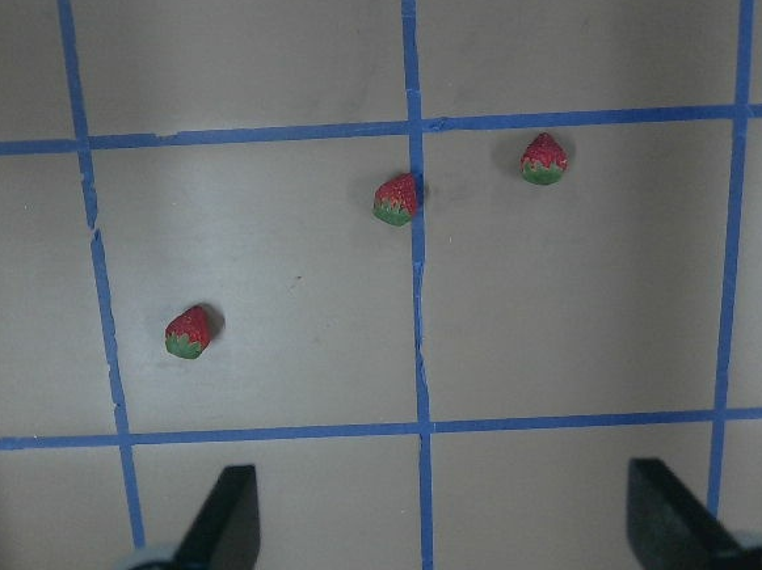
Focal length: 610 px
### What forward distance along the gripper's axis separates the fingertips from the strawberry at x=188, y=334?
About 28.1 centimeters.

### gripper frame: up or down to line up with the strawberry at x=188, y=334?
The gripper should go down.

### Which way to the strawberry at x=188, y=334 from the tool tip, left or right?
Left, no doubt.

